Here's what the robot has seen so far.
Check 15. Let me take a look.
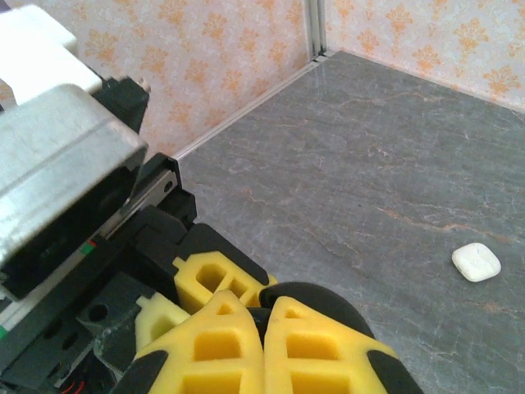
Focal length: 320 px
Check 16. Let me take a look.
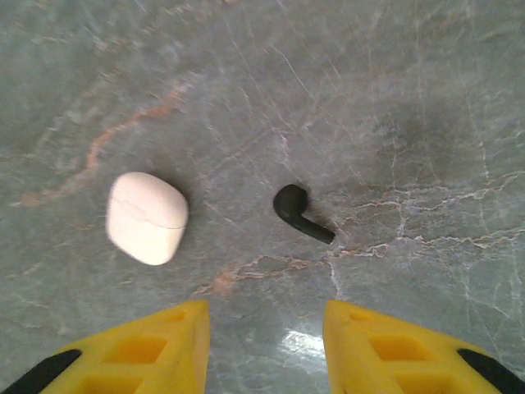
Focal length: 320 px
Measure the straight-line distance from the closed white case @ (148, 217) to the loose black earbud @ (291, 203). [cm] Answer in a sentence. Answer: In the real scene, the closed white case @ (148, 217) and the loose black earbud @ (291, 203) are separated by 7.4 cm, point to point.
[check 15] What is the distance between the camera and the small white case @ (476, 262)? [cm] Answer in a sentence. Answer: The z-distance from the camera to the small white case @ (476, 262) is 39.0 cm.
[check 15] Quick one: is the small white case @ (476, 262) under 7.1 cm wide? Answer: yes
